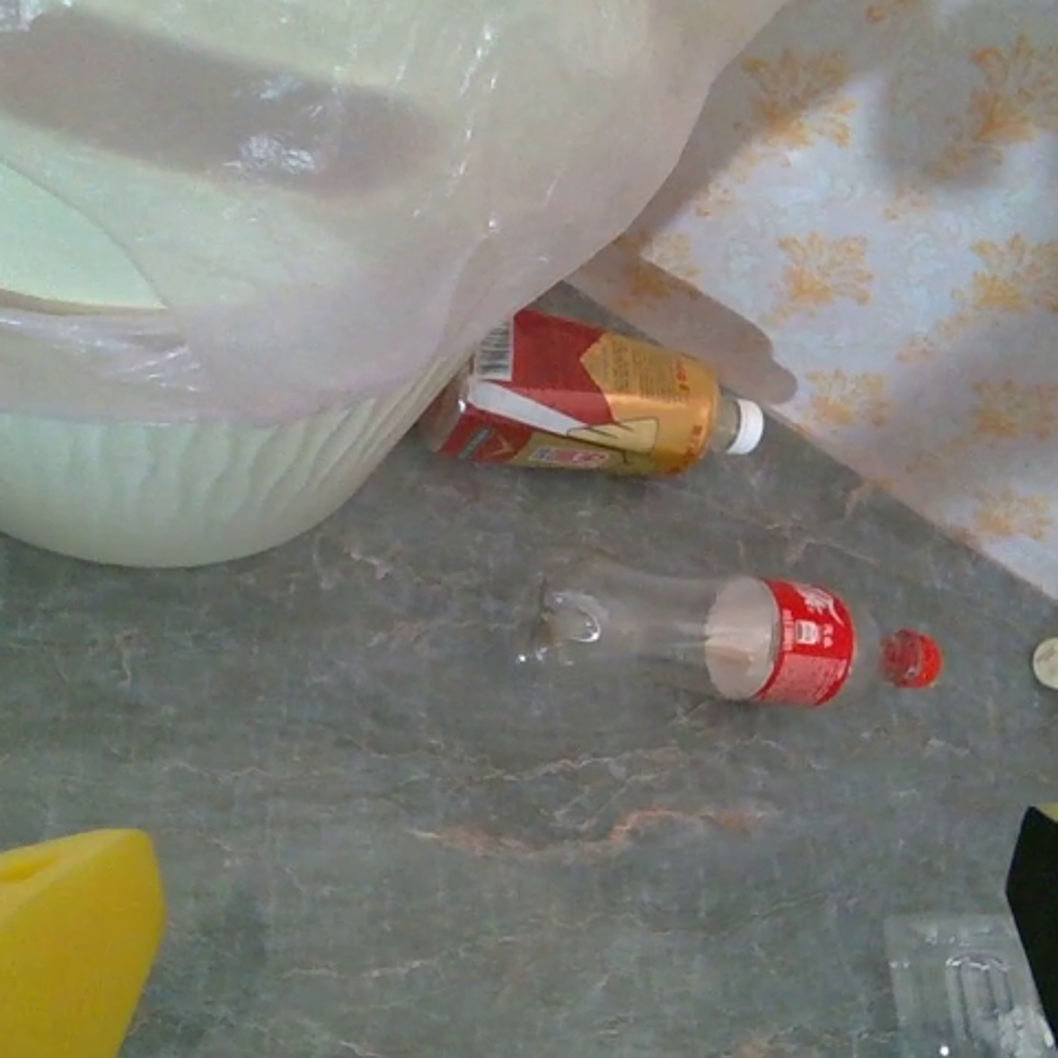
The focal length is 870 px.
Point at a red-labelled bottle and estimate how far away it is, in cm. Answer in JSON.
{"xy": [726, 638], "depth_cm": 40.3}
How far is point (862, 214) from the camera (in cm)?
43.2
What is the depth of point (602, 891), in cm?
38.5
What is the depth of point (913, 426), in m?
0.531
